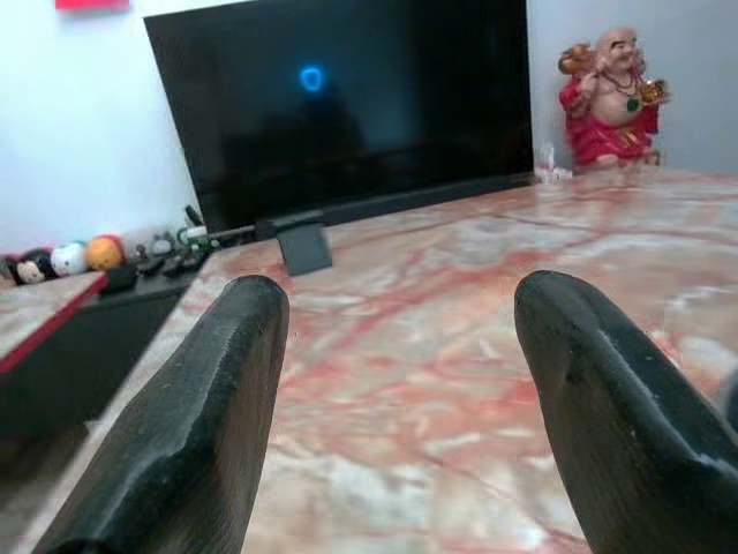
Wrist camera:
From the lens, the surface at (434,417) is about 0.327 metres away.
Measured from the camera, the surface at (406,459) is 0.293 metres away.
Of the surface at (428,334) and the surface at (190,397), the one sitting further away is the surface at (428,334).
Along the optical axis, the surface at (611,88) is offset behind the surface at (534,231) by 0.741 metres.
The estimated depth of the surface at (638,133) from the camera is 1.441 metres.
